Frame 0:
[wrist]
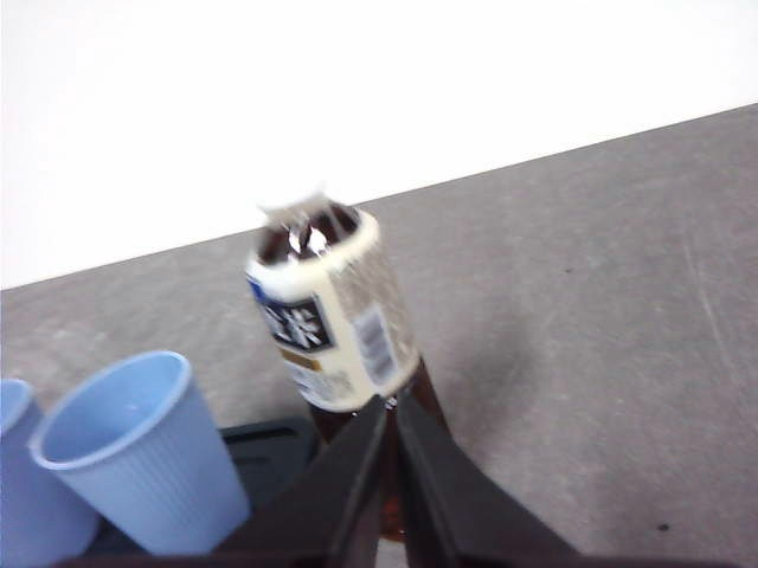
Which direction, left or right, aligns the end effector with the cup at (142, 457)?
left

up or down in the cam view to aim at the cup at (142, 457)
down

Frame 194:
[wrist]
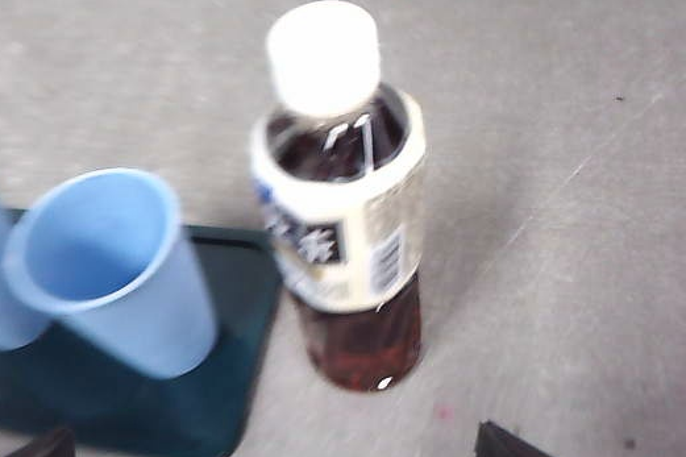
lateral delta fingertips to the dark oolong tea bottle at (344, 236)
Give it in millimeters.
23 mm to the right

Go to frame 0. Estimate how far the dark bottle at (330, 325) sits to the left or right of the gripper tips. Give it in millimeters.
25 mm to the left

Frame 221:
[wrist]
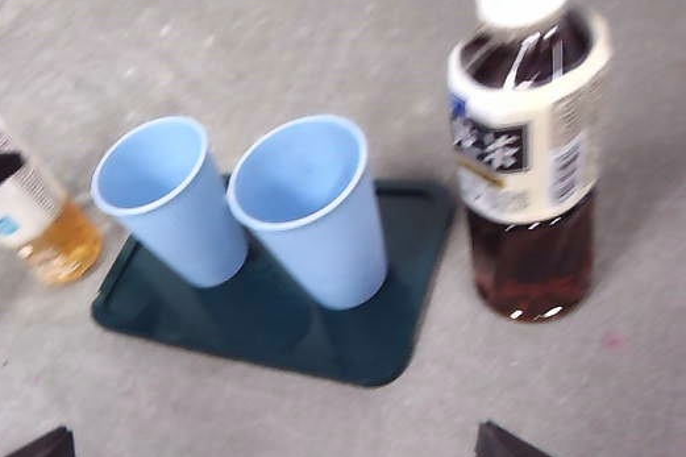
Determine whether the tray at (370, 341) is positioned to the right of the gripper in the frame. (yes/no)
yes

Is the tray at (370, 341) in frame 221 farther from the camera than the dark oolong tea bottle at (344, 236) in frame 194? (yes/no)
yes

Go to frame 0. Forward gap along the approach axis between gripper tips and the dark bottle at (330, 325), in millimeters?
about 98 mm

